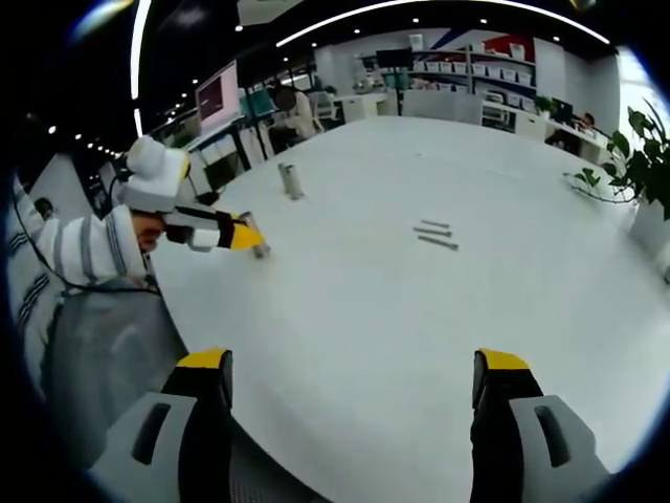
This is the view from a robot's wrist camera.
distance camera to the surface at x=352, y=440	5 inches
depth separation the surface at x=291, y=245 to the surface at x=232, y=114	12 inches
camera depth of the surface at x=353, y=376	6 inches
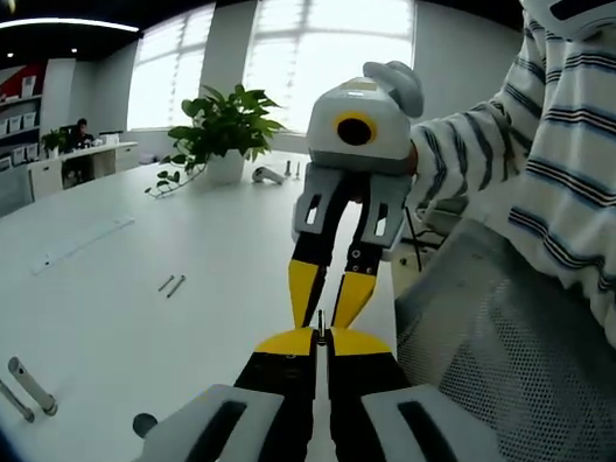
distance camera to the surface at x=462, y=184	10 inches
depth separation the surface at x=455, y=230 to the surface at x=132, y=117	102 inches
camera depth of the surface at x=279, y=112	93 inches
